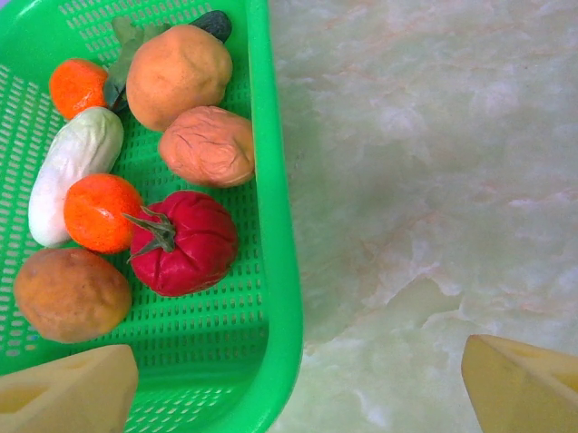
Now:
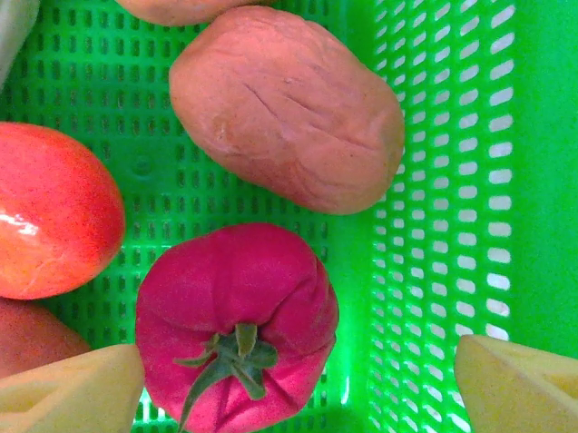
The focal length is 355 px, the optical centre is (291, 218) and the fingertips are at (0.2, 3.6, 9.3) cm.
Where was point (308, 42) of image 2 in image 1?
[203, 112]
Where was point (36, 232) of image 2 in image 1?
[106, 213]
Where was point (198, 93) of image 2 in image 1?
[165, 146]
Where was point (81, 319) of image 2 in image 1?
[129, 279]
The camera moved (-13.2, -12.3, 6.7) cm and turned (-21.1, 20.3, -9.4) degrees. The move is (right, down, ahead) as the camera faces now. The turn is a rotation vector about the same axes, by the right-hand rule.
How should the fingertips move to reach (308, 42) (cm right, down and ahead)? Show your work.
Same point in image 1: (203, 112)
Lens distortion: small
Without the rotation = (203, 112) rotated by (21.1, -20.3, 9.4) degrees = (47, -133)
Shift in x = 47 - 308 = -261 px
Pixels from centre = 47 - 291 = -244 px
Depth = (focal length * move right - pixels from centre * move ahead) / shift = (355 * (-13.2) - (-244) * 6.7) / (-261) = (-4686 - (-1634.8)) / (-261) = -3051.2 / (-261) = 11.7 cm
Right of the camera = (x - centre x) * depth / focal length = (308 - 291) * 11.7 / 355 = 0.6 cm
Down from the camera = (y - centre y) * depth / focal length = (42 - 218) * 11.7 / 355 = -5.8 cm
From the fingertips = (right, down, depth) - fingertips = (0.6, -5.8, 11.7) - (0.2, 3.6, 9.3) = (0.4, -9.4, 2.4) cm
Between the fingers? no
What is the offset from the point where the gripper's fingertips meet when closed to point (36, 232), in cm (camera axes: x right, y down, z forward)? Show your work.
Same point in image 1: (106, 213)
Lens distortion: small
Without the rotation = (106, 213) rotated by (21.1, -20.3, 9.4) degrees = (-122, -13)
Shift in y = -13 - 232 = -245 px
Pixels from centre = -13 - 218 = -231 px
Depth = (focal length * move down - pixels from centre * move ahead) / shift = (355 * (-12.3) - (-231) * 6.7) / (-245) = (-4366.5 - (-1547.7)) / (-245) = -2818.8 / (-245) = 11.5 cm
Right of the camera = (x - centre x) * depth / focal length = (36 - 291) * 11.5 / 355 = -8.3 cm
Down from the camera = (y - centre y) * depth / focal length = (232 - 218) * 11.5 / 355 = 0.5 cm
From the fingertips = (right, down, depth) - fingertips = (-8.3, 0.5, 11.5) - (0.2, 3.6, 9.3) = (-8.5, -3.1, 2.2) cm
Between the fingers? no
